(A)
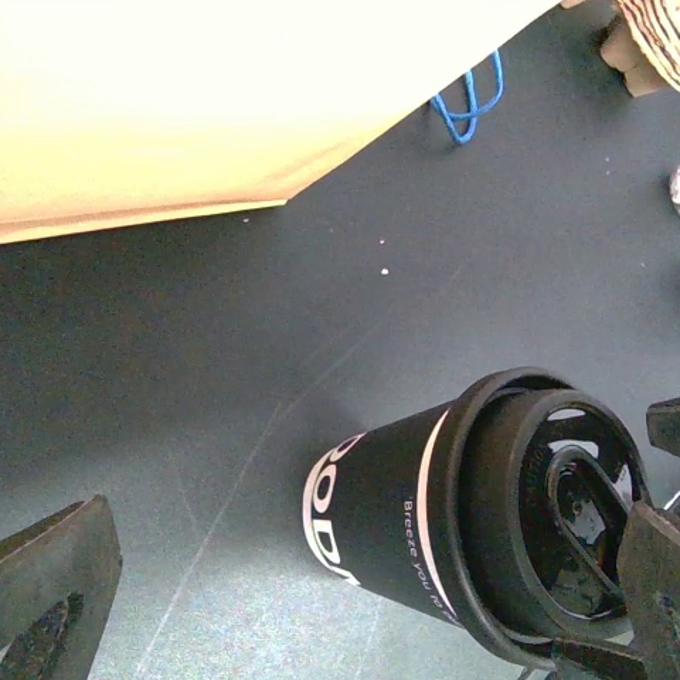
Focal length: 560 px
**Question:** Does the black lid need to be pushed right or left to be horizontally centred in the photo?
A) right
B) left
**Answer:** B)

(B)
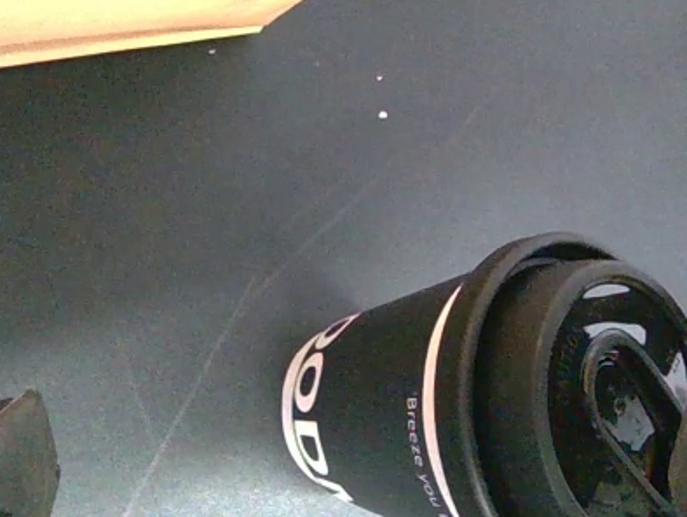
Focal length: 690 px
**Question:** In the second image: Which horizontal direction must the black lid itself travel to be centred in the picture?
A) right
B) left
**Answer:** B)

